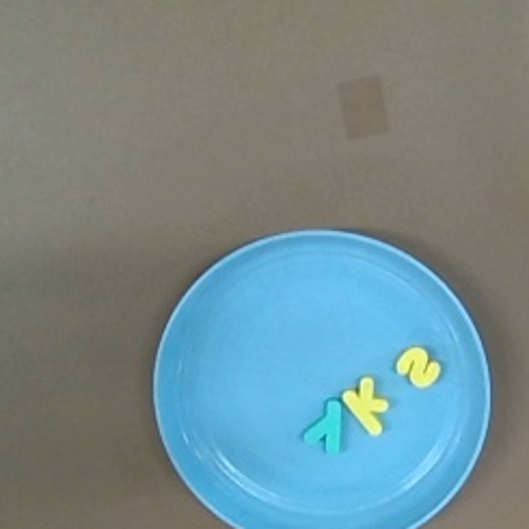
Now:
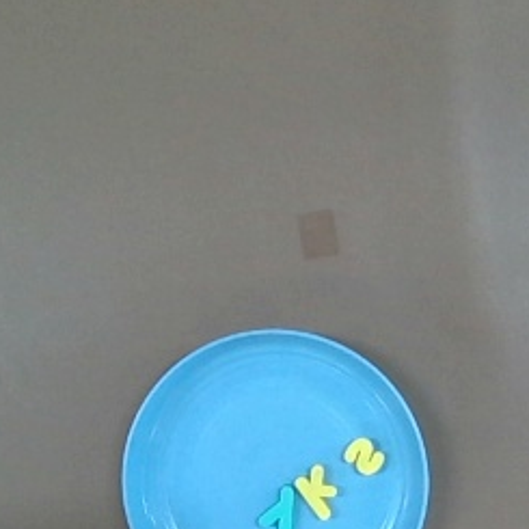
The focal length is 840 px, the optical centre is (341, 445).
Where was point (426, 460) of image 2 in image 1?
[487, 373]
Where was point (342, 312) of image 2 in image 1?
[392, 201]
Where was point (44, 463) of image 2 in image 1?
[66, 377]
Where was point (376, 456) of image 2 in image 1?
[432, 367]
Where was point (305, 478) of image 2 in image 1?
[353, 391]
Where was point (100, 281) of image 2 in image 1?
[111, 170]
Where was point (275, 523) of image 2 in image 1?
[322, 439]
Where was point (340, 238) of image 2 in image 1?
[390, 112]
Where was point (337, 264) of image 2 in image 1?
[387, 144]
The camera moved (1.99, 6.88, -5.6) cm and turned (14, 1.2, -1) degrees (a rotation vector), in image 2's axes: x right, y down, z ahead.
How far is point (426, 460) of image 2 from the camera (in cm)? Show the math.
Match in image 1: (487, 373)
Lens distortion: small
Without the rotation = (487, 373) rotated by (-14, -1.2, 1) degrees = (470, 582)
Parallax in y = 582 − 460 = 122 px
Pixels from centre = 582 − 445 = 137 px
Depth = (focal length × move down − pixels from centre × move ahead) ÷ parallax = (840 × 6.88 − 137 × (-5.6)) ÷ 122 = (5779.2 − (-767.2)) ÷ 122 = 6546.4 ÷ 122 = 53.7 cm
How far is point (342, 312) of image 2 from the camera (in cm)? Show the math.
Match in image 1: (392, 201)
Lens distortion: small
Without the rotation = (392, 201) rotated by (-14, -1.2, 1) degrees = (375, 414)
Parallax in y = 414 − 312 = 102 px
Pixels from centre = 414 − 445 = -31 px
Depth = (focal length × move down − pixels from centre × move ahead) ÷ parallax = (840 × 6.88 − (-31) × (-5.6)) ÷ 102 = (5779.2 − 173.6) ÷ 102 = 5605.6 ÷ 102 = 55.0 cm
